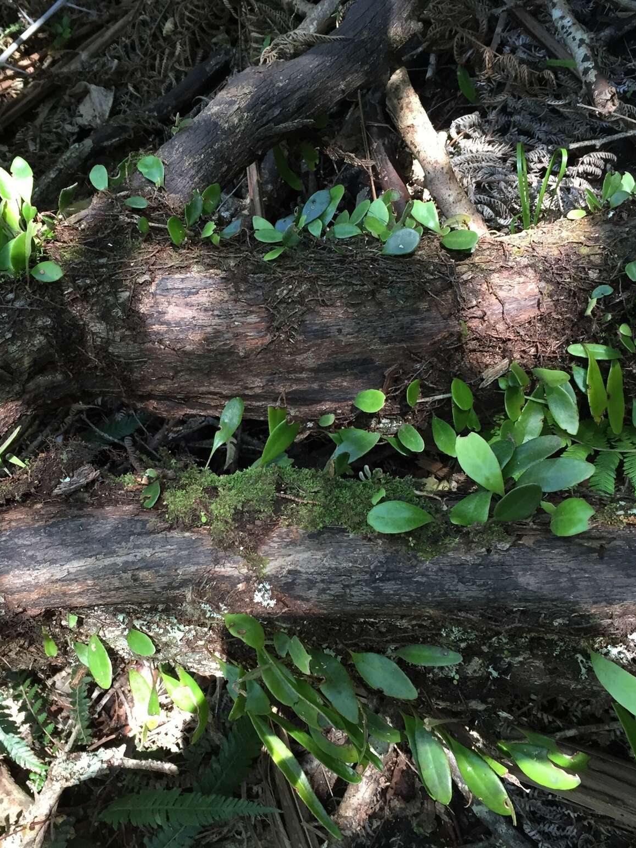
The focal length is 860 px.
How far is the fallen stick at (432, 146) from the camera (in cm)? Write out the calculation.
Edges: (394, 68), (480, 234)
Actual span ≈ 17.4 cm
Apparent span = √((480 − 394)² + (234 − 68)²) = 187 px
Depth = focal length × actual span / apparent span = 860 × 17.4 / 187 = 80.0 cm
